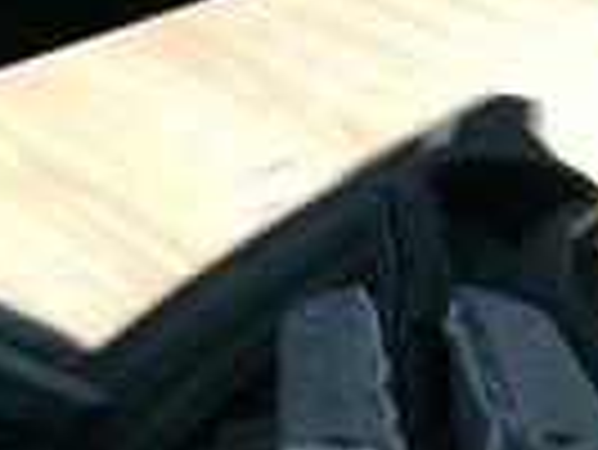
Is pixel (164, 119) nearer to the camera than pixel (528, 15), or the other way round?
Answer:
pixel (164, 119)
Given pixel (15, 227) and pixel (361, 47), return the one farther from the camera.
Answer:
pixel (361, 47)
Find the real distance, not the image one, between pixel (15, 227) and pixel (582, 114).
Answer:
0.229 meters
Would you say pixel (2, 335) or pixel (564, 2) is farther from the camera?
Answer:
pixel (564, 2)
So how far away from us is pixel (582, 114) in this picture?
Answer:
0.406 meters
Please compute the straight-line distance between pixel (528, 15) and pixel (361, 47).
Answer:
0.091 meters
